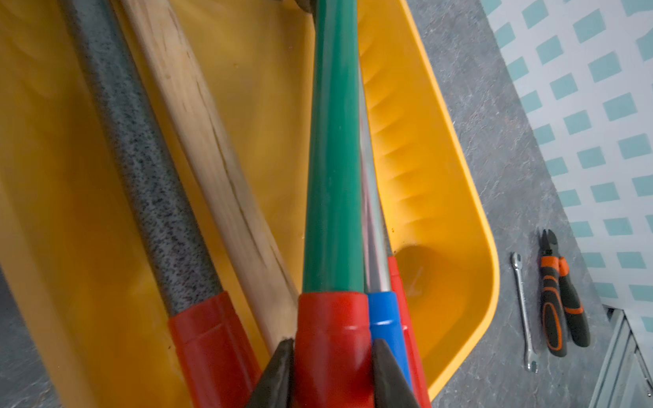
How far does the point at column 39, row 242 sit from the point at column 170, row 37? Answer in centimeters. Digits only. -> 11.3
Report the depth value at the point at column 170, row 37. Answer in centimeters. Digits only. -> 14.7
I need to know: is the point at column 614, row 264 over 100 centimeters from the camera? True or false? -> False.
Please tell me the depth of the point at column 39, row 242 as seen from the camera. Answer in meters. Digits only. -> 0.093
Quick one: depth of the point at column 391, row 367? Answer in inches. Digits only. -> 3.1
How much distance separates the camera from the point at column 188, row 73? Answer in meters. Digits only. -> 0.145
